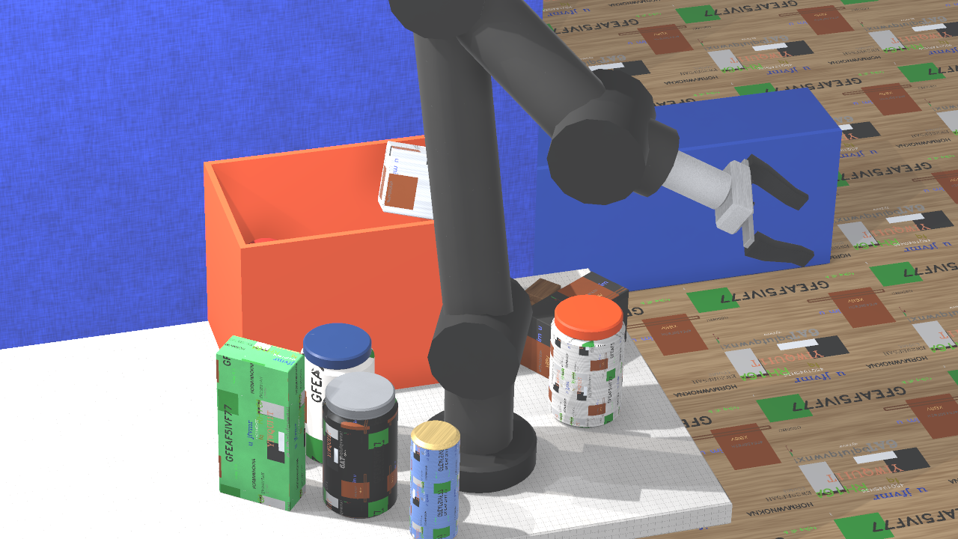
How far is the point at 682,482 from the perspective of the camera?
3546mm

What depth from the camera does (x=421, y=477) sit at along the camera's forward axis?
3.389 m

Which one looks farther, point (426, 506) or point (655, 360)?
point (655, 360)

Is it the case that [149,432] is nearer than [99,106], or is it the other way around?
[149,432]

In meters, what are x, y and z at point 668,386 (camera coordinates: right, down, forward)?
(0.316, 0.195, 5.265)

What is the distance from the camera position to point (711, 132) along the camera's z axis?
5.438 m

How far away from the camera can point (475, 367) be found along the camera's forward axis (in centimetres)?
344.1

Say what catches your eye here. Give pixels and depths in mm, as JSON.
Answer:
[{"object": "jar", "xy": [586, 361], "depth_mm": 3578}, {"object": "box", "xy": [261, 422], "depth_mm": 3435}]

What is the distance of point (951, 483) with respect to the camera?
504.6 cm

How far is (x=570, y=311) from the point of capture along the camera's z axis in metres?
3.594

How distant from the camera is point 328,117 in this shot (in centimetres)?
400.7

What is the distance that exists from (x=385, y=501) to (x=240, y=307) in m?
0.292

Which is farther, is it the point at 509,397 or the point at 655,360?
the point at 655,360

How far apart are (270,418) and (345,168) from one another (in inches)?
16.94

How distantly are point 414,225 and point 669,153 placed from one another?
16.96 inches

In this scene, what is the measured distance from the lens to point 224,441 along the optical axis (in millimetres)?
3470

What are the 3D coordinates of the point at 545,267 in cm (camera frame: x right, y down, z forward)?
(11.5, -0.3, 543.3)

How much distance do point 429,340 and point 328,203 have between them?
22.3 cm
